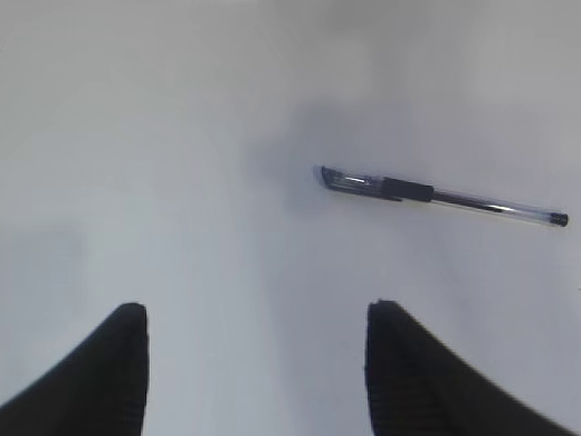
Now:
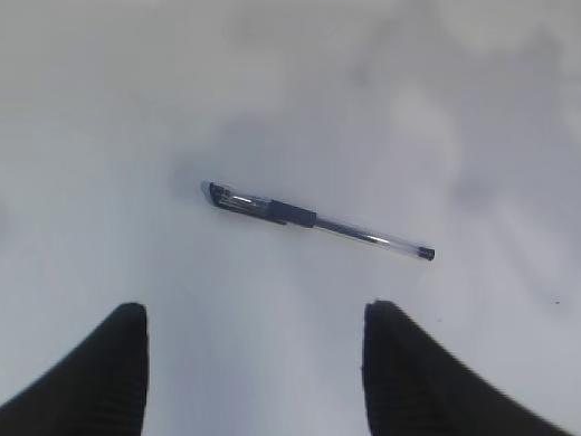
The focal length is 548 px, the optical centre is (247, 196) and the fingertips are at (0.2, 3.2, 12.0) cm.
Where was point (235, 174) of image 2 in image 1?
[339, 156]
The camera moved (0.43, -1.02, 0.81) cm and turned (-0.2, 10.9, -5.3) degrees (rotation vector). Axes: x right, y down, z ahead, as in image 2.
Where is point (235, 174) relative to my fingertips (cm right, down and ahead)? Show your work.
Same point in image 1: (339, 156)
Lens distortion: small
Without the rotation = (339, 156) rotated by (0.2, -10.9, 5.3) degrees = (237, 158)
Parallax in y = 158 − 174 = -16 px
Pixels from centre = 158 − 196 = -38 px
Depth = (focal length × move down − pixels from centre × move ahead) / parallax = (548 × (-1.02) − (-38) × 0.81) / (-16) = (-558.96 − (-30.78)) / (-16) = -528.18 / (-16) = 33.0 cm
Right of the camera = (x − centre x) × depth / focal length = (235 − 247) × 33.0 / 548 = -0.7 cm
Down from the camera = (y − centre y) × depth / focal length = (174 − 196) × 33.0 / 548 = -1.3 cm
From the fingertips = (right, down, depth) − fingertips = (-0.7, -1.3, 33.0) − (0.2, 3.2, 12.0) = (-0.9, -4.5, 21.0) cm
Between the fingers? no
